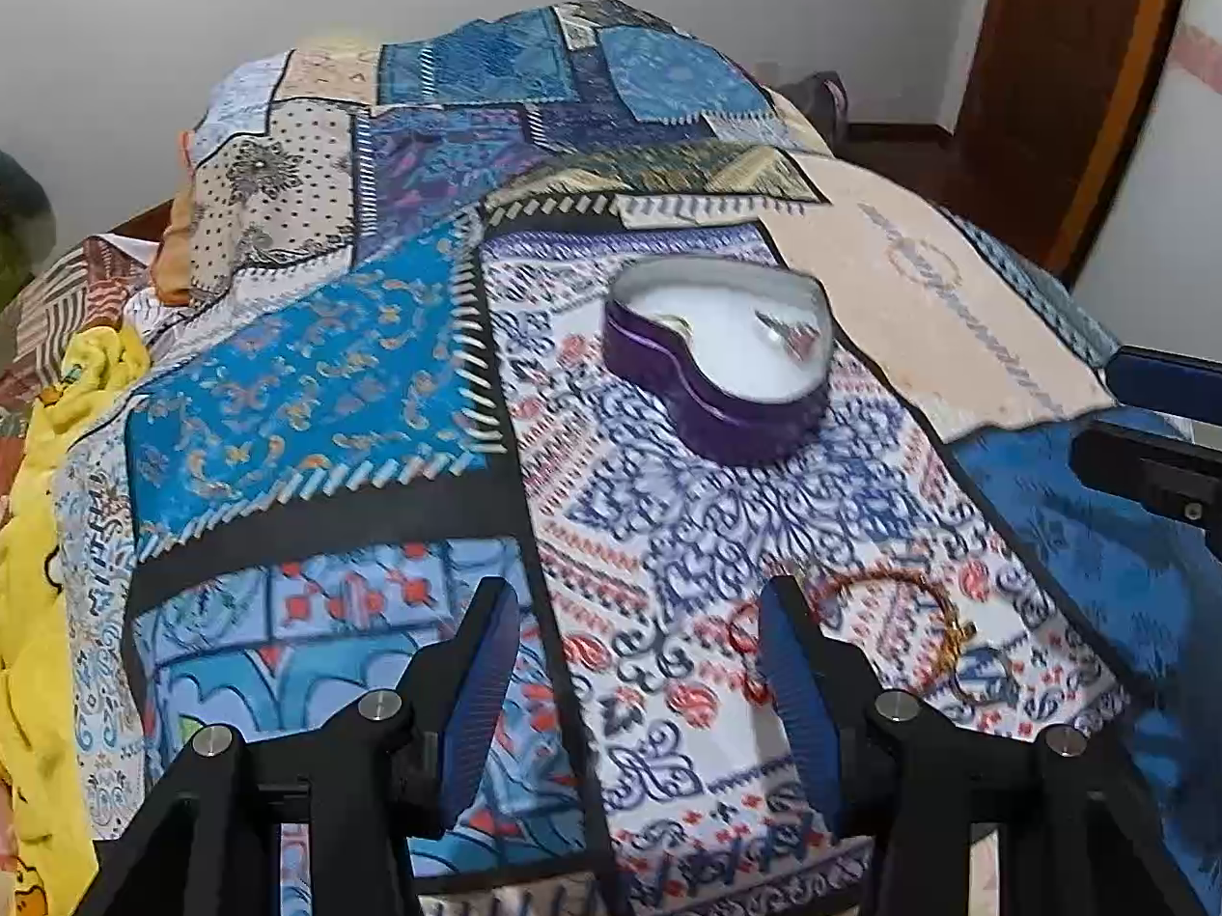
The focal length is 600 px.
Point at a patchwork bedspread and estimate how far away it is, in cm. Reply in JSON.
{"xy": [330, 371], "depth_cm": 26.2}
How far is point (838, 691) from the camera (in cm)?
7.8
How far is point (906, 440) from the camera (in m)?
0.23
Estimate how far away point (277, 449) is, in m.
0.23
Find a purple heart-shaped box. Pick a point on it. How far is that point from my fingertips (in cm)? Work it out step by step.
Where the fingertips would meet: pixel (639, 597), depth ≈ 13.1 cm
Purple heart-shaped box: pixel (717, 391), depth ≈ 20.4 cm
Forward = object depth − fingertip depth = 20.4 − 13.1 = 7.3 cm
Right of the fingertips ≈ 2.7 cm
Down from the fingertips ≈ -5.2 cm
Distance = √(forward² + right² + down²) = √(7.3² + 2.7² + (-5.2)²) = 9.4 cm
